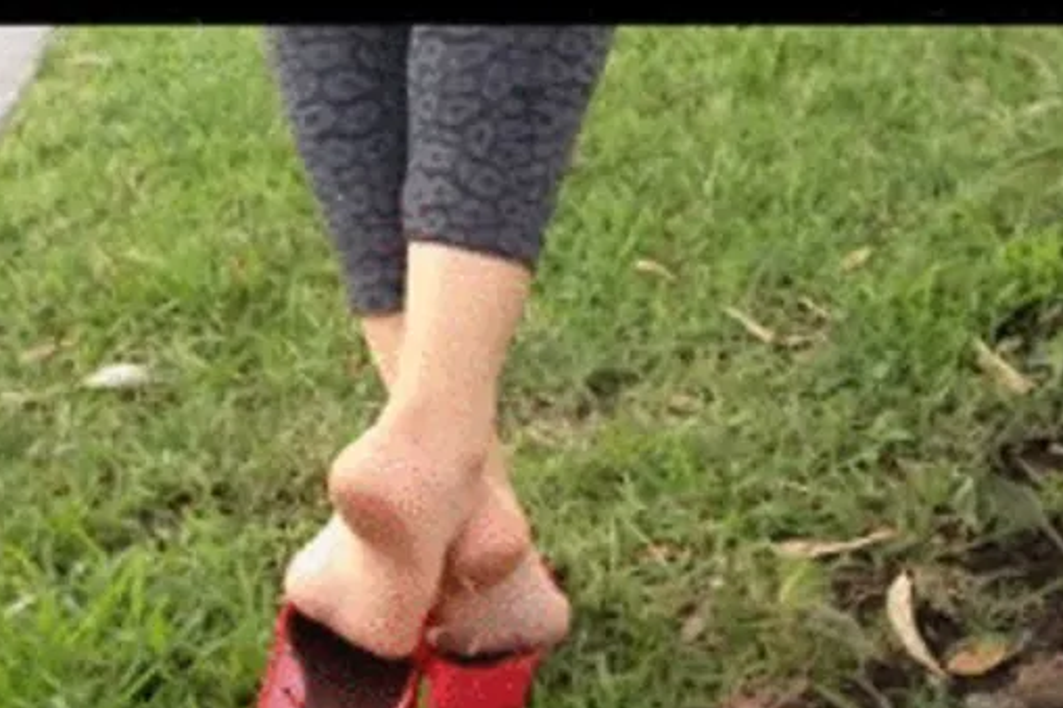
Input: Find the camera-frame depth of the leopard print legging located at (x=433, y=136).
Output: 221 cm.
